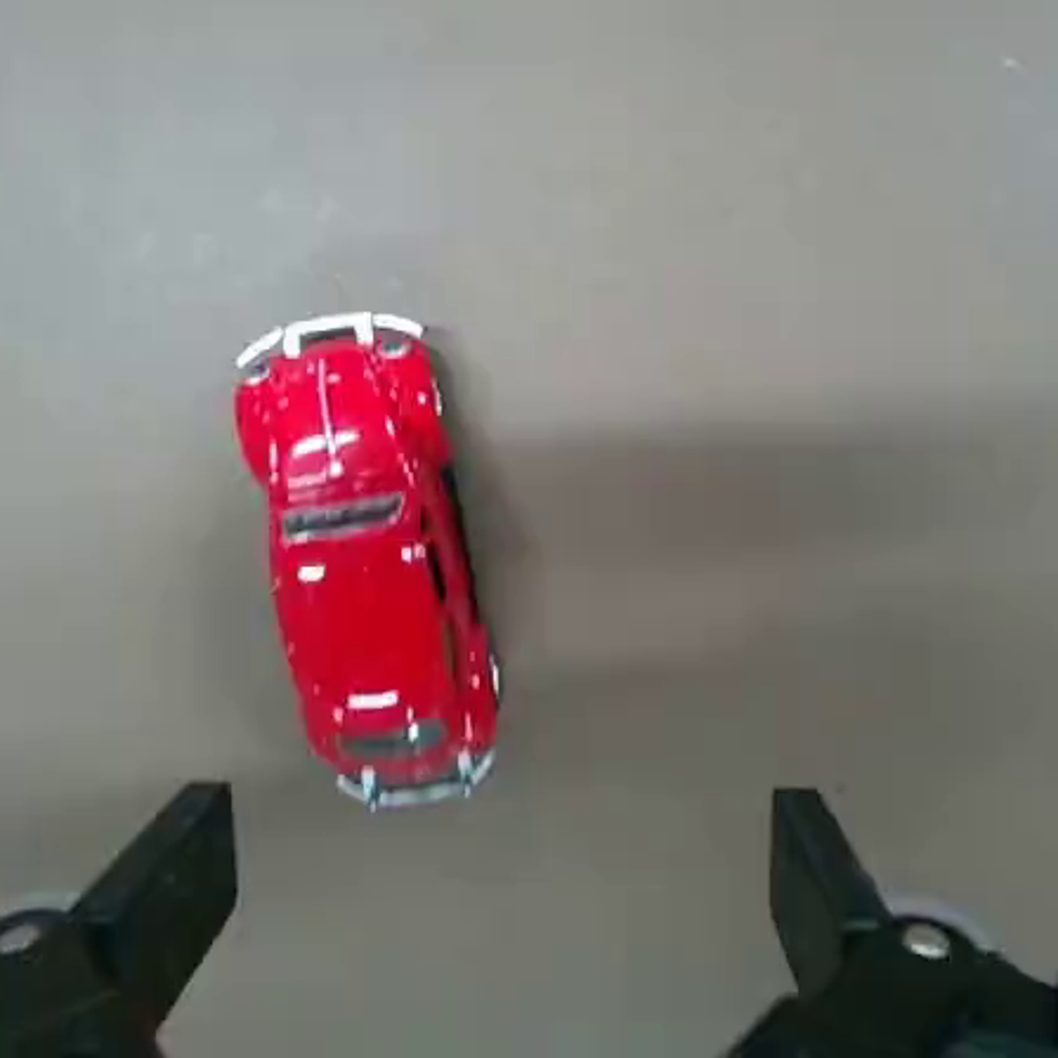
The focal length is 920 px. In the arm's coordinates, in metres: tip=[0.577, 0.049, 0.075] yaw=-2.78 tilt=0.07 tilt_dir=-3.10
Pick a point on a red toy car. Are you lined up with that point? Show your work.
Red toy car: pixel (367, 558)
Spot straight below the gripper: (510, 661)
Gap right in the image ≈ -0.029 m
Gap up in the image ≈ 0.033 m
Image right, in the arm's axes = (cos(yaw), sin(yaw)) = (cos(-2.78), sin(-2.78)) = (-0.935, -0.354)
Image up, in the arm's axes = (-sin(yaw), cos(yaw)) = (0.354, -0.935)
Move = gap right * image right + gap up * image up = -0.029 * (-0.935, -0.354) + 0.033 * (0.354, -0.935) = (0.039, -0.021) m
Goal = tip + move = (0.577, 0.049) + (0.039, -0.021) = (0.616, 0.028) m
Length of the move = sqrt(0.039^2 + (-0.021)^2) = 0.044 m
Lined up (within 0.02 m)? 0.044 >= 0.02, so no
